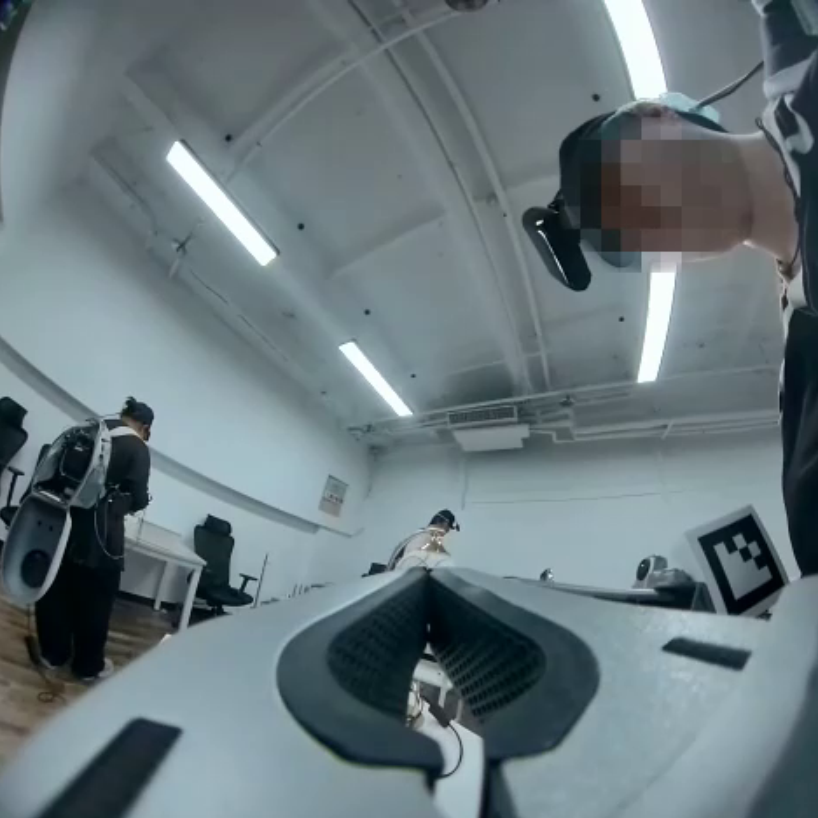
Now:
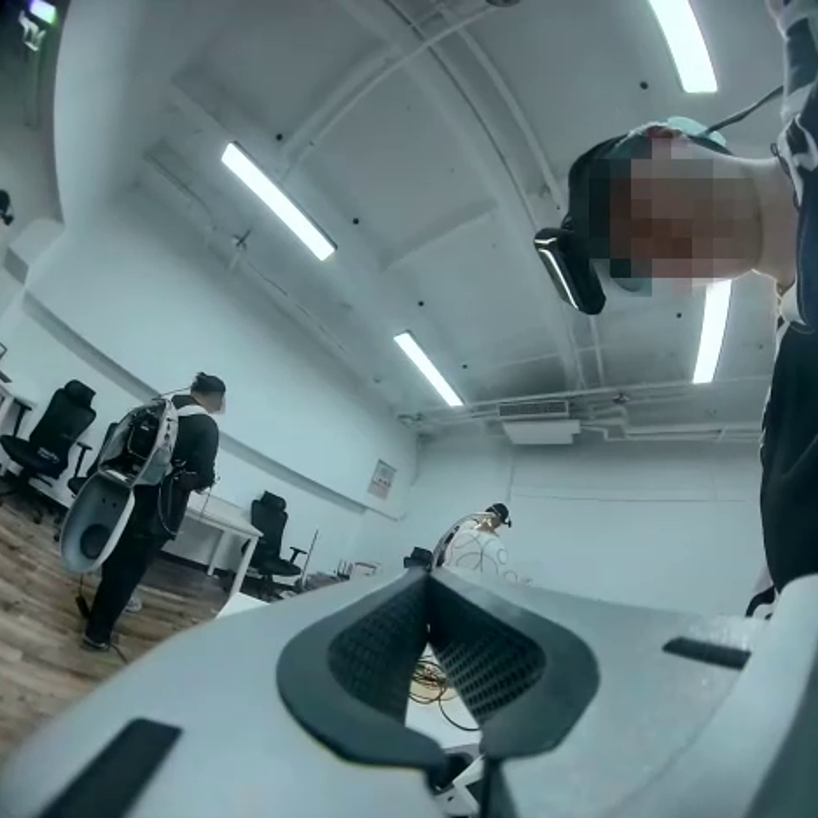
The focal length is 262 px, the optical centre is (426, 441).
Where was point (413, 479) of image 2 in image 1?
[366, 493]
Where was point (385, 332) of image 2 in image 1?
[330, 342]
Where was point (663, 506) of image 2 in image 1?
[615, 501]
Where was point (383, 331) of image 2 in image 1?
[328, 340]
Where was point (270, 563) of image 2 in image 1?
[218, 593]
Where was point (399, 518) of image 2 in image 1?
[353, 534]
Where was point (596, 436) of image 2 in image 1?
[546, 438]
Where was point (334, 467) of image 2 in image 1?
[282, 485]
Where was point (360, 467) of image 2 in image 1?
[310, 484]
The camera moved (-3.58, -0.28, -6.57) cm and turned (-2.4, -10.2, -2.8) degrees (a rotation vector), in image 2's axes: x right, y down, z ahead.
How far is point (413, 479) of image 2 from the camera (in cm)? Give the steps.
Same point in image 1: (366, 493)
Lens distortion: small
Corrected for the turn = (366, 493) rotated by (2.4, 10.2, 2.8) degrees = (412, 479)
Shift in x = 412 - 413 = -1 px, too small to triangulate
Depth by eye ~ 455.0 cm
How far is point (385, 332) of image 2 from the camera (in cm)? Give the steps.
Same point in image 1: (330, 342)
Lens distortion: small
Corrected for the turn = (330, 342) rotated by (2.4, 10.2, 2.8) degrees = (384, 331)
Shift in x = 384 - 385 = -1 px, too small to triangulate
Depth by eye ~ 304.4 cm
